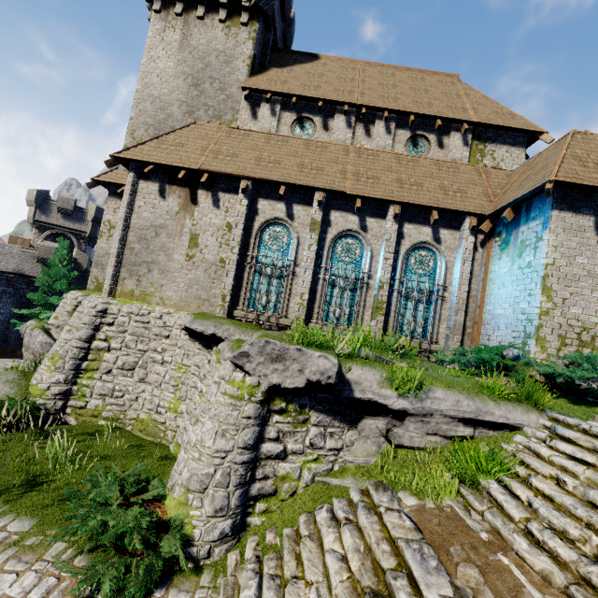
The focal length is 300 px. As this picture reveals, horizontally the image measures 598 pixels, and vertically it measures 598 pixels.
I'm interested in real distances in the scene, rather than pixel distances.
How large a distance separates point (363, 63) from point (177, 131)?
13.2m

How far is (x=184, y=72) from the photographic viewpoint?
15953 millimetres

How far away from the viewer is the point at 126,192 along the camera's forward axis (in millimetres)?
12234

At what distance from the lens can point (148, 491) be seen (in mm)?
6309

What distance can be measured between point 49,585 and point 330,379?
5.66 m

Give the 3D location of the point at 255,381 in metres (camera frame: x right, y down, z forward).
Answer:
(-0.96, 1.82, 6.59)

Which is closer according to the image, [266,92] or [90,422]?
[90,422]

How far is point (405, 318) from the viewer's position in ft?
39.3

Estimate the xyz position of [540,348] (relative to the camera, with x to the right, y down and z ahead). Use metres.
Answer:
(7.11, 1.47, 8.80)

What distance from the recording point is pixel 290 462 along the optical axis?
671cm

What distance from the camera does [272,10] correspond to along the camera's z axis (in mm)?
16203

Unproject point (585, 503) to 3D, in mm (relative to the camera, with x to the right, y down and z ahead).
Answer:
(4580, 3265, 4781)

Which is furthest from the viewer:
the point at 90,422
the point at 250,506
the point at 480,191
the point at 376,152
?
the point at 376,152

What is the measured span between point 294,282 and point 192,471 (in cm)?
760

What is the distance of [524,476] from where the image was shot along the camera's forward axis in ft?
18.4

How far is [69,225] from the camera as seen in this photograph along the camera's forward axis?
3319cm

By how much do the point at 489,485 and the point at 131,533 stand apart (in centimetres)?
632

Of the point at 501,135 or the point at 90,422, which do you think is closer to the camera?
the point at 90,422

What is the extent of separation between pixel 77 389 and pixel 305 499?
929 centimetres

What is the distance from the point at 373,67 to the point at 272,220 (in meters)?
14.1

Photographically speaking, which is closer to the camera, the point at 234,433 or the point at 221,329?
the point at 234,433

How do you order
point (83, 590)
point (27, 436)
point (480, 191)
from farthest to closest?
point (480, 191) → point (27, 436) → point (83, 590)

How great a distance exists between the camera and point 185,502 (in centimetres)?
579
